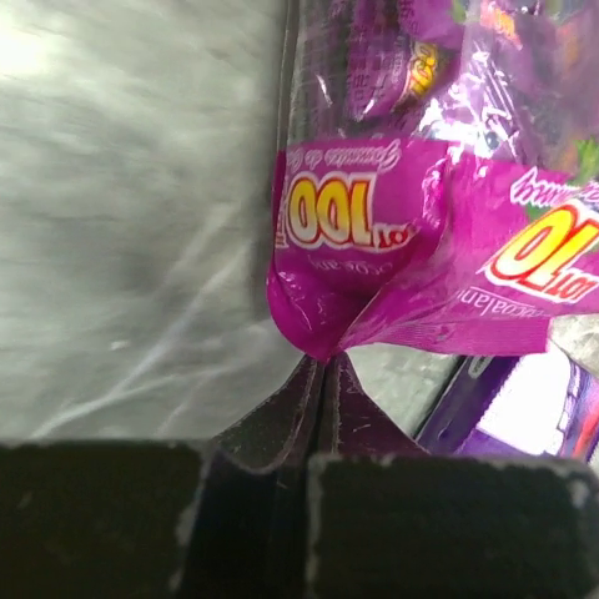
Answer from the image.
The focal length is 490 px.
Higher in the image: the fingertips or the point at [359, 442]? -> the fingertips
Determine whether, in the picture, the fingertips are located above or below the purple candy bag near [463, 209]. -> below
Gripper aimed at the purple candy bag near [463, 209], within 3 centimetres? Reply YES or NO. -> NO
